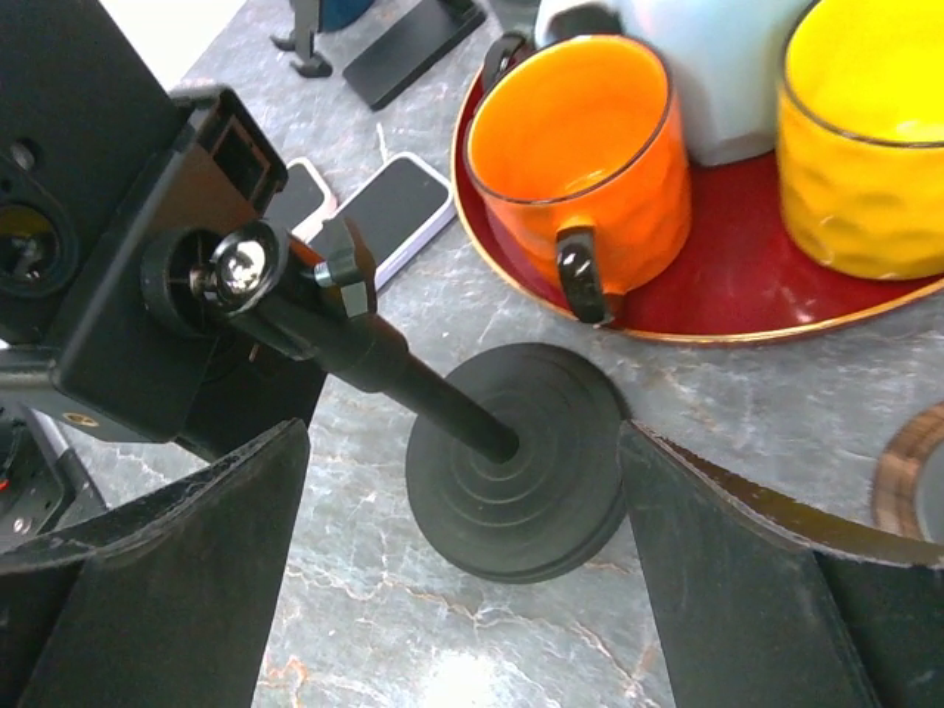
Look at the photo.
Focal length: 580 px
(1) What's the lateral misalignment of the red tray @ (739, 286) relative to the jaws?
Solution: right 0.124 meters
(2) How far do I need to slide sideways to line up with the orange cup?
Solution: right 0.057 meters
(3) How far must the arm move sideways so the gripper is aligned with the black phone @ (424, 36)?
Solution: left 0.031 meters
